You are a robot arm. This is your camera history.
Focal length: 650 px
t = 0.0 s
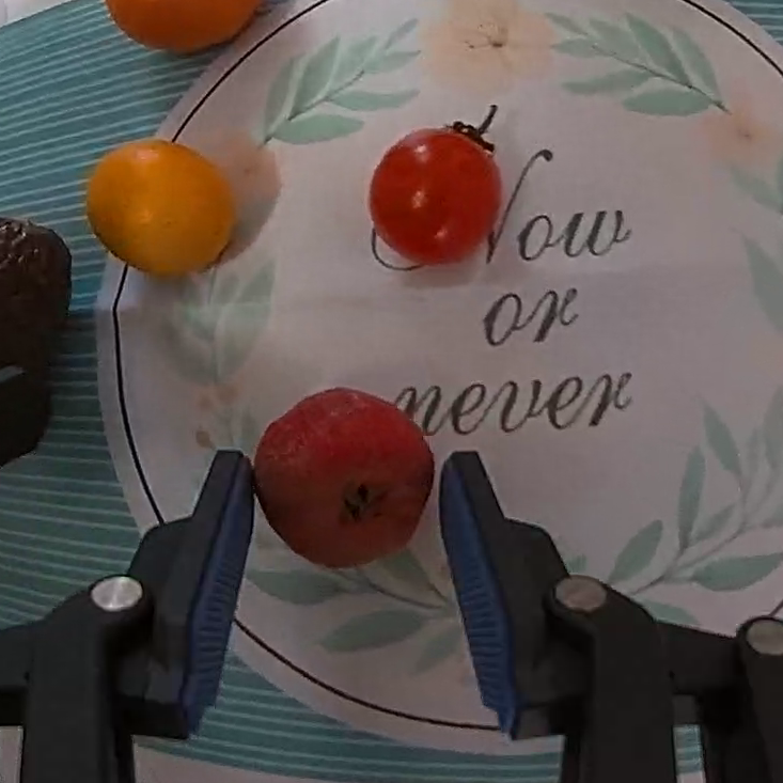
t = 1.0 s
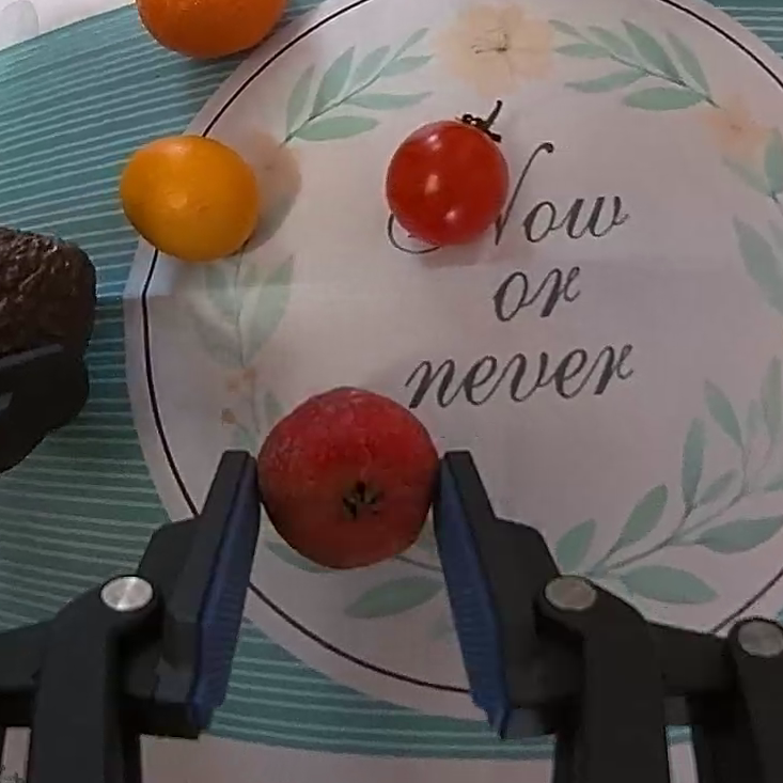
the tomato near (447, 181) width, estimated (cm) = 3
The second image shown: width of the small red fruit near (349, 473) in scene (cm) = 3
